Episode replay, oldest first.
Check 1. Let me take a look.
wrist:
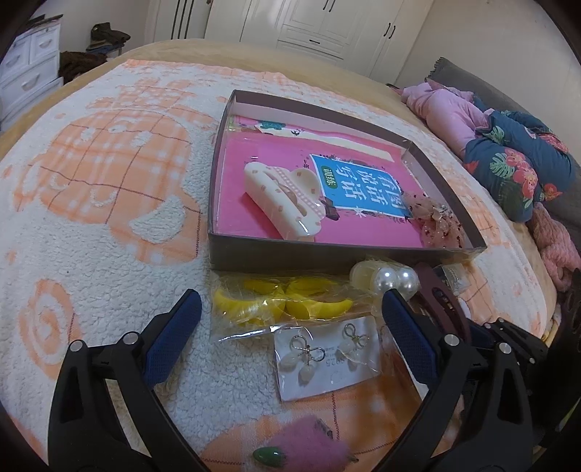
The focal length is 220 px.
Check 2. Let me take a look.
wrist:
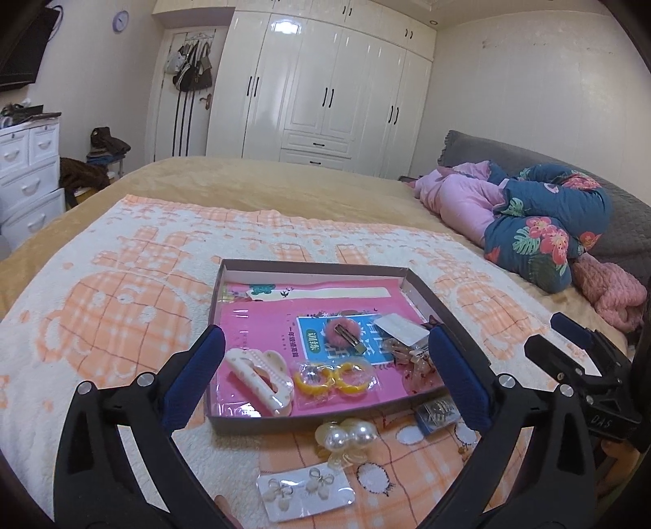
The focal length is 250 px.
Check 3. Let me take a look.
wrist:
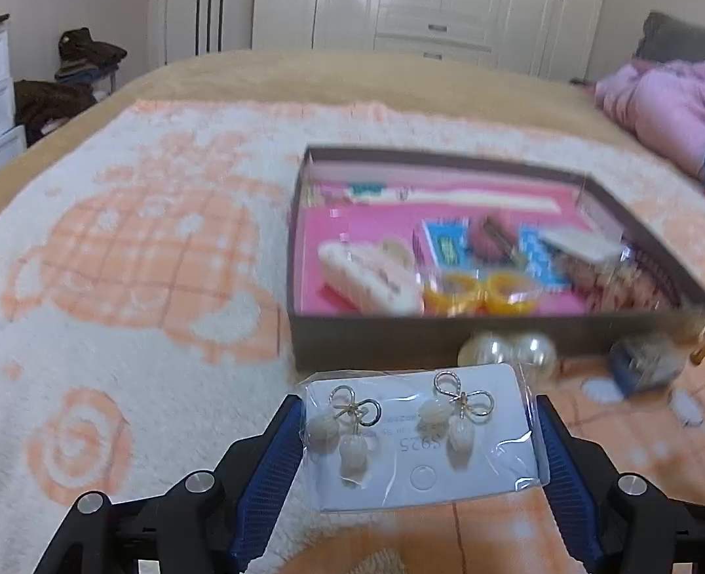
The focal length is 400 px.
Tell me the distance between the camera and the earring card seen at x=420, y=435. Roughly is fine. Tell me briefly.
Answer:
0.10 m, roughly.
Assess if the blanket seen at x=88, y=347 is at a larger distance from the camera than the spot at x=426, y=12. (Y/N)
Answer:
N
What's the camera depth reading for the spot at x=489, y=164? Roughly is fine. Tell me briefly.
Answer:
Looks like 0.37 m.
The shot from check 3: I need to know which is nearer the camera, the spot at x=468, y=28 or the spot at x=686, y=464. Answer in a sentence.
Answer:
Pretty sure it's the spot at x=686, y=464.
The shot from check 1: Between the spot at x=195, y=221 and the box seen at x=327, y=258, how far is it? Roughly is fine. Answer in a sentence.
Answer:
My estimate is 0.09 m.
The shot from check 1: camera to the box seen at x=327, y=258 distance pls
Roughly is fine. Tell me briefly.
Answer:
Depth: 0.13 m.
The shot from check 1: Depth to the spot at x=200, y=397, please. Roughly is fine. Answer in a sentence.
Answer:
It's about 0.08 m away.
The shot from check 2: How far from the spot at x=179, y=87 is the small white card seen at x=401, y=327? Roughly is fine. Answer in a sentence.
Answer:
My estimate is 3.32 m.
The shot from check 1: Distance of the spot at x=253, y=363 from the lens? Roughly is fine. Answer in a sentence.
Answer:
I'd estimate 0.10 m.
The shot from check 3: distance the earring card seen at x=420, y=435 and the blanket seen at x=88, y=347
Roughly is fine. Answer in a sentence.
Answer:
They're about 0.20 m apart.
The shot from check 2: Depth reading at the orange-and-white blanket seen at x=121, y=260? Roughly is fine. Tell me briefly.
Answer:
Estimated at 0.31 m.
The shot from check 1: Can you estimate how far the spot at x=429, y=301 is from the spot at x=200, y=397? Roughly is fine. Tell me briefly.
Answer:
Around 0.16 m.
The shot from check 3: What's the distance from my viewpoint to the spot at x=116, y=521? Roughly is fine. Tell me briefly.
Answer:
Somewhere near 0.07 m.
